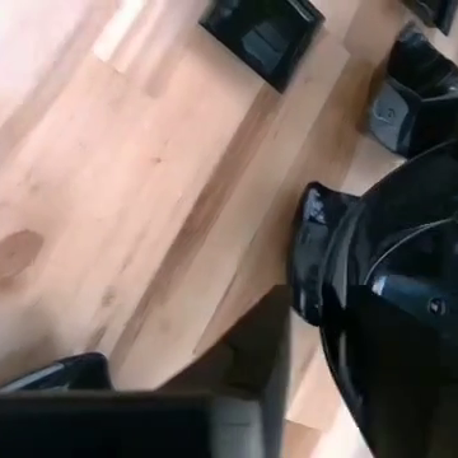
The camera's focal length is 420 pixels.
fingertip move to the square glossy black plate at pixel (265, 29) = left: 2.3 centimeters, up: 8.1 centimeters, forward: 18.3 centimeters
